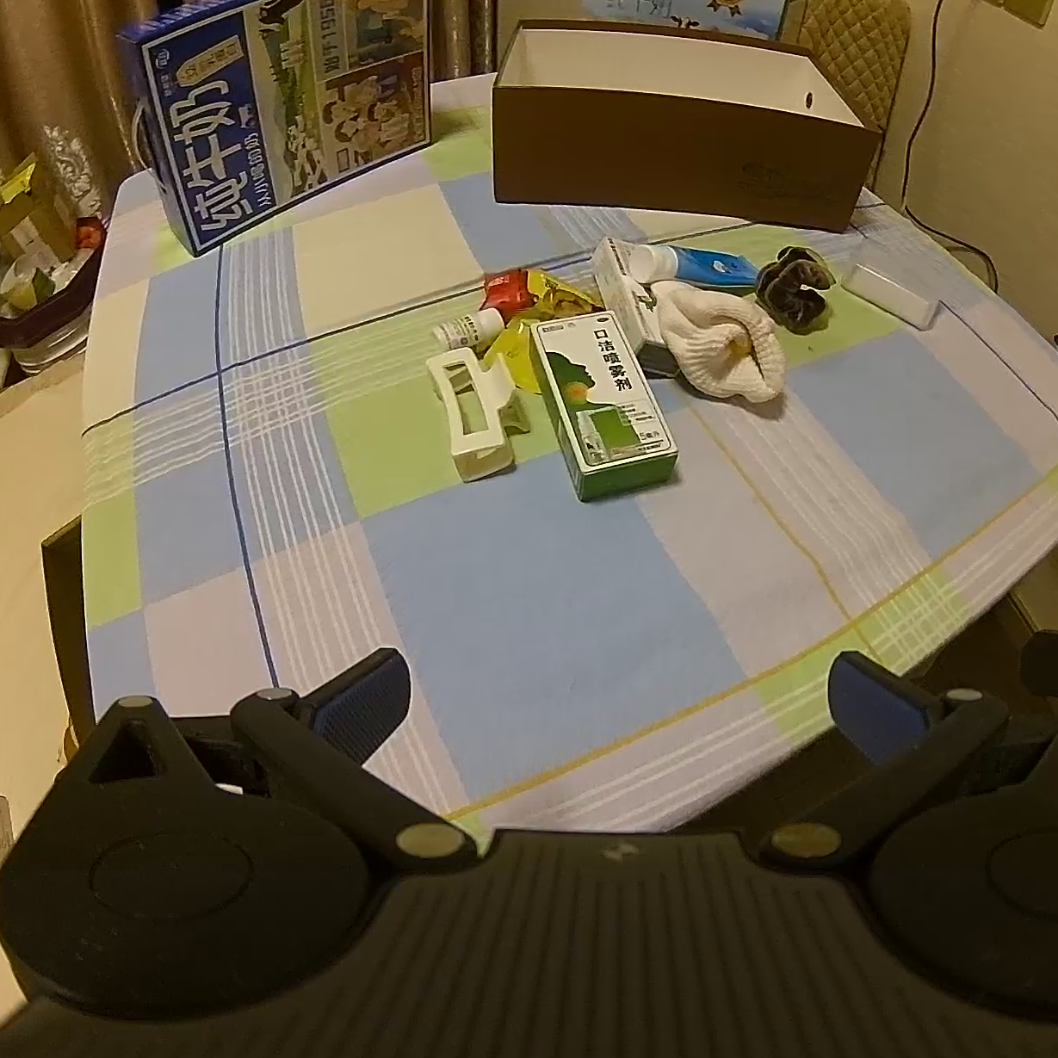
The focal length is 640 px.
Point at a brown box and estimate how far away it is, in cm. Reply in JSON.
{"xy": [603, 115], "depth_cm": 46.6}
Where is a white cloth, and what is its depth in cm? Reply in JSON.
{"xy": [723, 344], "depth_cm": 38.4}
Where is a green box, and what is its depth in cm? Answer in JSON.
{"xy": [618, 446], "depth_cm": 35.2}
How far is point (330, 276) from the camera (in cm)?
46.5
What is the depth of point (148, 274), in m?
0.452
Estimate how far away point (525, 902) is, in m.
0.051
